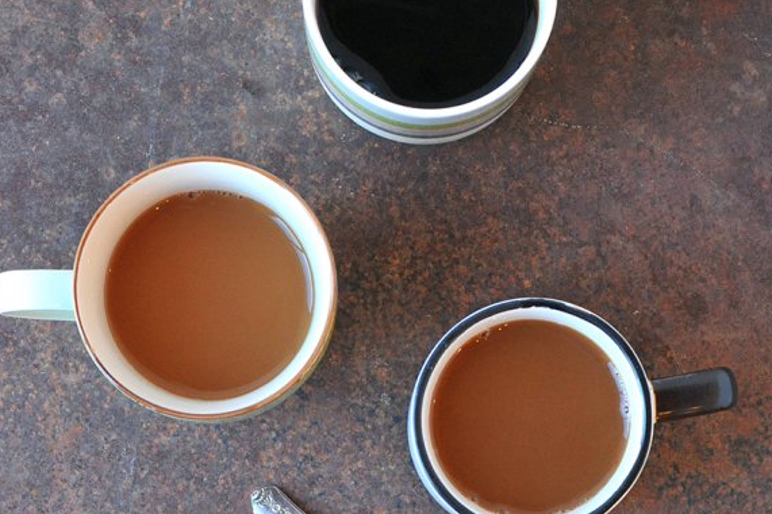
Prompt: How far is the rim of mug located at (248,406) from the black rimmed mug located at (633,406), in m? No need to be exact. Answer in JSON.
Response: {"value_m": 0.13}

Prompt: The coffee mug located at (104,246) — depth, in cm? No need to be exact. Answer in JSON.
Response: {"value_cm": 45}

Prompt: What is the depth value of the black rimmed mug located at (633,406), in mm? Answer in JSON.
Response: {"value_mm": 462}

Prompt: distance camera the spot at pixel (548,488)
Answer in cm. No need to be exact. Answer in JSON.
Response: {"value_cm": 47}

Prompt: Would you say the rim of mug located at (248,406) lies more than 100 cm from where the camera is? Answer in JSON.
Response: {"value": false}

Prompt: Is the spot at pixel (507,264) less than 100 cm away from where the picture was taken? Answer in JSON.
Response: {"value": true}

